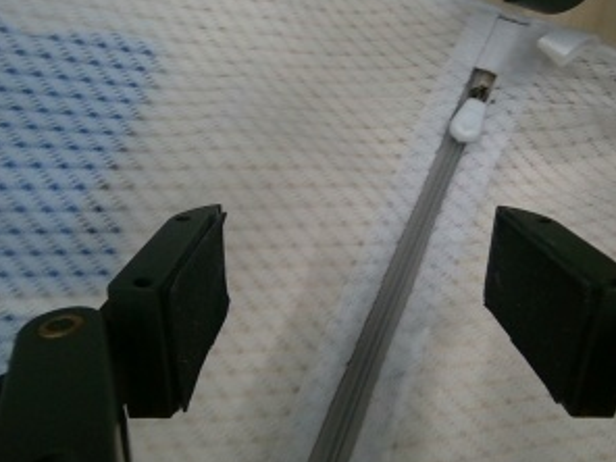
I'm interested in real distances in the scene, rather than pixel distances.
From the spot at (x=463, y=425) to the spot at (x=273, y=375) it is 5.7 cm.
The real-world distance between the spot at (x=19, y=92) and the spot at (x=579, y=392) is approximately 17.4 cm.
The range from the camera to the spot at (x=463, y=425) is 12.9 cm.
